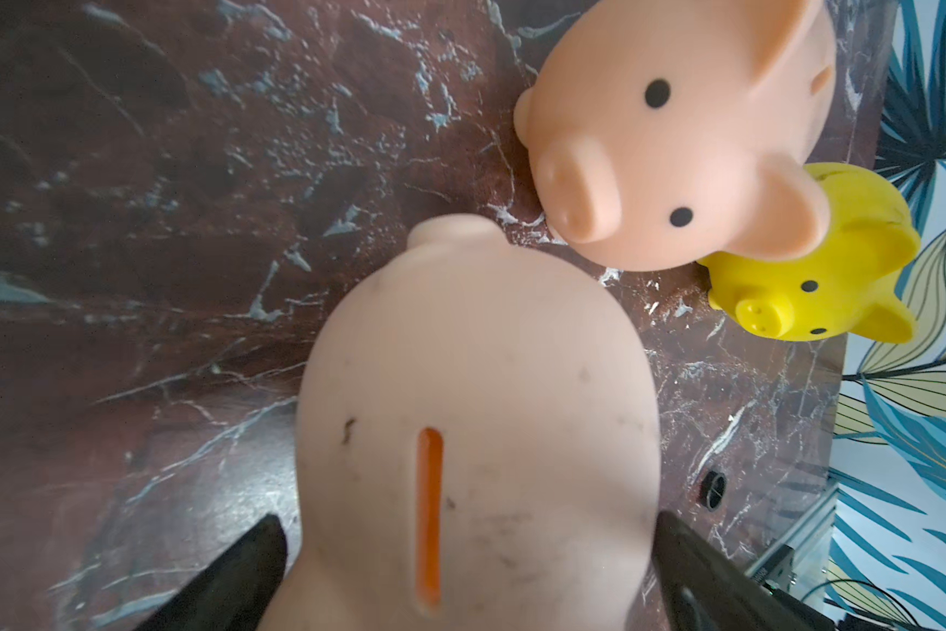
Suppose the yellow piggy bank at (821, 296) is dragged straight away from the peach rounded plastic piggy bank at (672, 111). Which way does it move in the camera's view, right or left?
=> right
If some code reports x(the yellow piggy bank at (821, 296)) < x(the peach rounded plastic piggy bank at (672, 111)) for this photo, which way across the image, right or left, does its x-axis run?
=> left
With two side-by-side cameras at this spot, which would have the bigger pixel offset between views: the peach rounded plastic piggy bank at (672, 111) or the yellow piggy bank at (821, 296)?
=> the peach rounded plastic piggy bank
